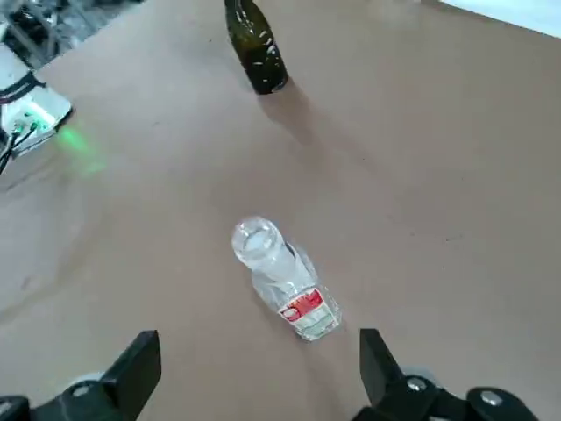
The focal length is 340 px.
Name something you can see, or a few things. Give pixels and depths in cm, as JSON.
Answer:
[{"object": "drink", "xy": [280, 277], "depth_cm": 29.6}]

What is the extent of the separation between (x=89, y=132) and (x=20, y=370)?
65.0 centimetres

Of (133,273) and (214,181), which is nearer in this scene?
(133,273)

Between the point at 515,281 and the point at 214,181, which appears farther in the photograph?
the point at 214,181

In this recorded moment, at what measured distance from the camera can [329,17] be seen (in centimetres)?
86.8

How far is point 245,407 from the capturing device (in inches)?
15.53

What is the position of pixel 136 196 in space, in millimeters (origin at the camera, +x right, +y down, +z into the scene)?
(-303, -32, 705)

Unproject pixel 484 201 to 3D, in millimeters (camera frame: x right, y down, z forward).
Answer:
(264, -14, 439)

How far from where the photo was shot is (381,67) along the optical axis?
672mm

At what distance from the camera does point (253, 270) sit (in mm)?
285

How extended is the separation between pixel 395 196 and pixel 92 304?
524 millimetres

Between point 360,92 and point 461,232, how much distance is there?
13.72 inches

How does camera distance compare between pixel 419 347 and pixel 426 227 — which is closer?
pixel 419 347

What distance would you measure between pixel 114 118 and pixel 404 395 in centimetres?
105.6

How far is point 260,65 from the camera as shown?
2.300 ft

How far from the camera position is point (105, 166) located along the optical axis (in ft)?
2.693

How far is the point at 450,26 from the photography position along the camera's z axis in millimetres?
674

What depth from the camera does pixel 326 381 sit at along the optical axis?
38.1 centimetres
